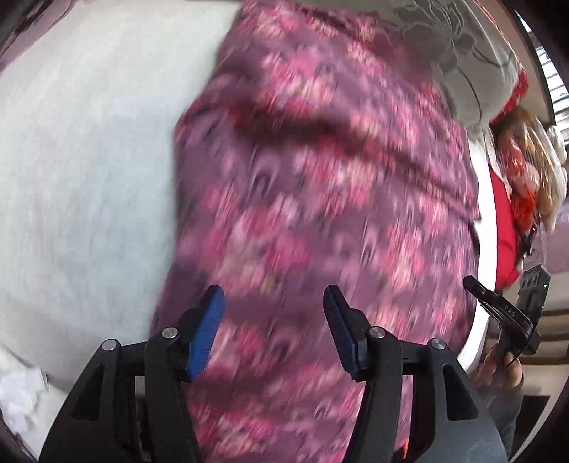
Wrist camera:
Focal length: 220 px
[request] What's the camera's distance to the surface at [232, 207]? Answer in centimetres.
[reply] 12.1 centimetres from the camera.
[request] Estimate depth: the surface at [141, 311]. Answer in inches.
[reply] It's 4.2 inches away.
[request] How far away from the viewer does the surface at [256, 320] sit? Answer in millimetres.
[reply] 121 millimetres, roughly.
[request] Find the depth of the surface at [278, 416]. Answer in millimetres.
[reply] Approximately 123 millimetres.
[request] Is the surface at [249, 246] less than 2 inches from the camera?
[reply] nope
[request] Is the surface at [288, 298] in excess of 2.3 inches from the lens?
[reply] yep
